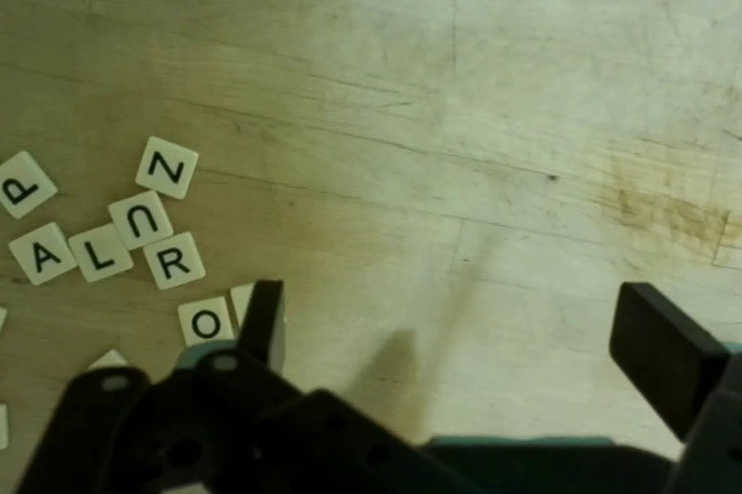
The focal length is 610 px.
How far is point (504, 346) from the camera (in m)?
0.257
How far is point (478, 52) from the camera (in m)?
0.231
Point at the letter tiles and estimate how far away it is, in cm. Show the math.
Pixel: (100, 253)
Opposite edges: (92, 229), (109, 276)
Size in pixels = sqrt((109 - 92)^2 + (276 - 229)^2) = 50 px
Physical size: about 1.9 cm
Depth = focal length * physical size / size in pixels = 610 * 1.9 / 50 = 23.2 cm
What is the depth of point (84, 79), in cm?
22.1
